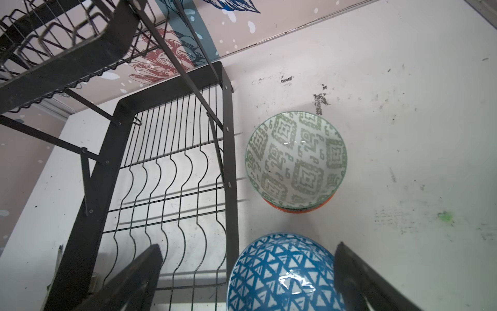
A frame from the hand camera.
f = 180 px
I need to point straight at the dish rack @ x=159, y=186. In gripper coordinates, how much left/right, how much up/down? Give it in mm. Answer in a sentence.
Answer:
Aligning the claw with the dish rack @ x=159, y=186 in the gripper's own frame takes 179 mm left and 133 mm down.
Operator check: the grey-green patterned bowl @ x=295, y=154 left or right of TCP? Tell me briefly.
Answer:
Looks like right.
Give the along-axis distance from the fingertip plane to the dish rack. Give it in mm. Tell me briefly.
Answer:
Estimated 235 mm.
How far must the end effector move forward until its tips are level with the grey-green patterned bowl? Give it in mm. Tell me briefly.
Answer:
About 166 mm, forward only.
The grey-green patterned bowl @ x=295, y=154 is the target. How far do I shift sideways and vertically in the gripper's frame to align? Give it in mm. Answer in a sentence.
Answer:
Move the gripper 74 mm right and 30 mm down.
